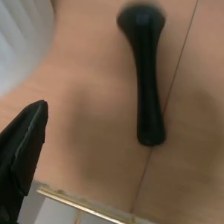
Q1. which one is more distant the black spoon near (x=142, y=78) or point (x=101, y=203)
(A) the black spoon near (x=142, y=78)
(B) point (x=101, y=203)
A1. A

Q2. Depth comparison between point (x=170, y=46) and point (x=96, y=189): which is farther?
(A) point (x=170, y=46)
(B) point (x=96, y=189)
A2. A

Q3. Figure out whether point (x=106, y=36) or point (x=9, y=175) is nearer the camera.
(A) point (x=106, y=36)
(B) point (x=9, y=175)
A3. B

Q4. Point (x=82, y=89) is how far from the camera?
(A) 419 millimetres
(B) 885 millimetres
(C) 199 millimetres
A4. C

